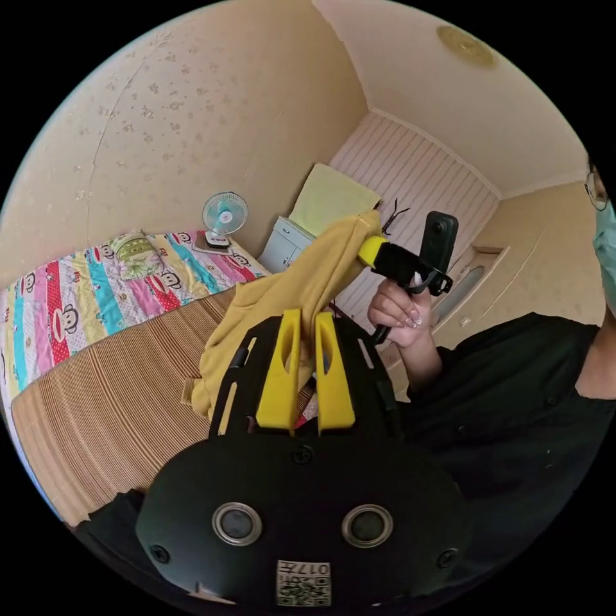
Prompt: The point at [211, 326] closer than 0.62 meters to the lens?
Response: No.

